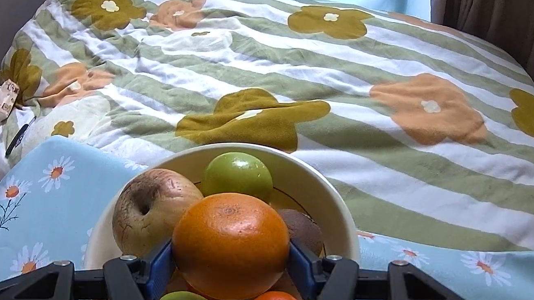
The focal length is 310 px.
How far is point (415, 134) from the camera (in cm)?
50.8
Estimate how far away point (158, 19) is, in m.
1.079
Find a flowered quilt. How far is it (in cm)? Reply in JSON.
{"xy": [425, 125], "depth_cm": 51.6}
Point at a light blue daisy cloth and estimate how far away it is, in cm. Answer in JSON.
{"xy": [42, 214], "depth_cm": 29.5}
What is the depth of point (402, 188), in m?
0.452
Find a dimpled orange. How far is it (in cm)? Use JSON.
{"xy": [230, 241], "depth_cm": 11.7}
